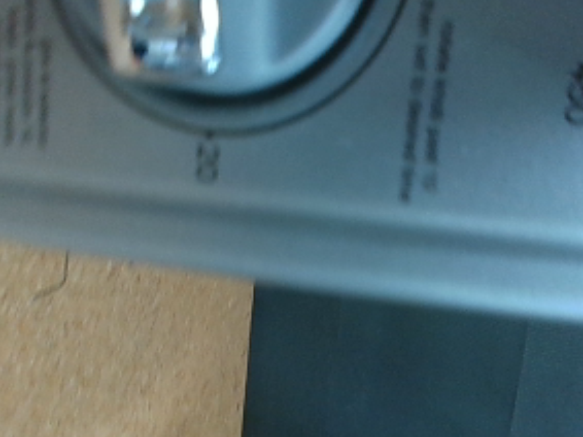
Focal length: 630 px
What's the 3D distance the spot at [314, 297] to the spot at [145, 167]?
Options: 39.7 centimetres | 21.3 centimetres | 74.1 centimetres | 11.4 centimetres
39.7 centimetres
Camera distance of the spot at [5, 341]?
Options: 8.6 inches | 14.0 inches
8.6 inches
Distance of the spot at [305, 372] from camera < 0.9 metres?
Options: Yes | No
Yes
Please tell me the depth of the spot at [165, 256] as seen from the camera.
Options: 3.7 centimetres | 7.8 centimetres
7.8 centimetres
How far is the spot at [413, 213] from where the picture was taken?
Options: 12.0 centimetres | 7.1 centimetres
7.1 centimetres
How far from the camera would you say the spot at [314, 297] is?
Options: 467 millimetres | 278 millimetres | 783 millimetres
467 millimetres
